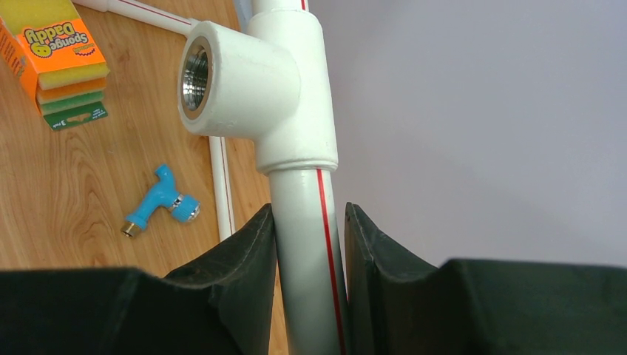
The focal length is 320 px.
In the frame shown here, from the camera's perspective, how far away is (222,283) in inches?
2.49

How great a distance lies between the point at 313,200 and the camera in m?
0.114

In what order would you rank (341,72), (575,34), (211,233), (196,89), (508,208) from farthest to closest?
1. (341,72)
2. (211,233)
3. (508,208)
4. (575,34)
5. (196,89)

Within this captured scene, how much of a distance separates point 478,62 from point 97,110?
0.512 m

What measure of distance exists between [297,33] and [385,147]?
0.430 metres

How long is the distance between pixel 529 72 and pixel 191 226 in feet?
1.668

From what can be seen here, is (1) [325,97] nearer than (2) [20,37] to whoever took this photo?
Yes

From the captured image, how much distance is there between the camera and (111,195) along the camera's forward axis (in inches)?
16.29

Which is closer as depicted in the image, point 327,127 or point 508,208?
point 327,127

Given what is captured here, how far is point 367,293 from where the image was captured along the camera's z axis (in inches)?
3.18

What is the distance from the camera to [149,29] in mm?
493

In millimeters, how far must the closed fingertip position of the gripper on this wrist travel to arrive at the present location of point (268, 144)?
47

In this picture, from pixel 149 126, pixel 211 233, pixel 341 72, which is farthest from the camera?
pixel 341 72

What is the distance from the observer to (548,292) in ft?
0.106

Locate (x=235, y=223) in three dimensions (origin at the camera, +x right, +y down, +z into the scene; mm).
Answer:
(-128, 82, 544)

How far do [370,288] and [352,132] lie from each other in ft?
1.653

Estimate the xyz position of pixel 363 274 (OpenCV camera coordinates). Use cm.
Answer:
(1.4, 2.7, 8.5)

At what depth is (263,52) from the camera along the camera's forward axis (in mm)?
105

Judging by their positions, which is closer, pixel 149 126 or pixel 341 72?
pixel 149 126

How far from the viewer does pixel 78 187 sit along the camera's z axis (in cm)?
38.9

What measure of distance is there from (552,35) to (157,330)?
0.485m

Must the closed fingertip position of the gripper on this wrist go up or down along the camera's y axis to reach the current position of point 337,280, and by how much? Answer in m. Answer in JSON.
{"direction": "down", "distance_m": 0.019}

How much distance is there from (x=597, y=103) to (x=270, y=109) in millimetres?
428

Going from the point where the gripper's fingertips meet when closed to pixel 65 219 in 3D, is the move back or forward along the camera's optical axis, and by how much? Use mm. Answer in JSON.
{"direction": "forward", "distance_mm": 225}

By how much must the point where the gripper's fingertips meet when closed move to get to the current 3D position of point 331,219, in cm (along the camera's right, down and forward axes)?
(1.4, -0.2, -3.2)

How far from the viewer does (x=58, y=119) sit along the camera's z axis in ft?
1.256

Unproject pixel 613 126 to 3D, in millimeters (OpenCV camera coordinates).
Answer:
(341, -55, 354)
